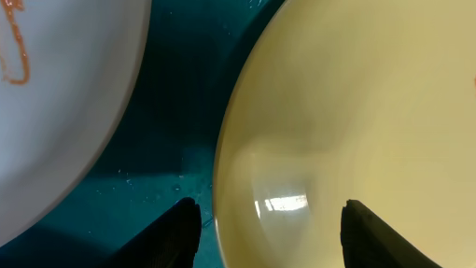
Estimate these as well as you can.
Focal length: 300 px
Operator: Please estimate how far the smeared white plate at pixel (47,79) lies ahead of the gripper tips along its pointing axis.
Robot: 12 millimetres.
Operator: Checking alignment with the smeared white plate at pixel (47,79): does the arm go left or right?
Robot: Left.
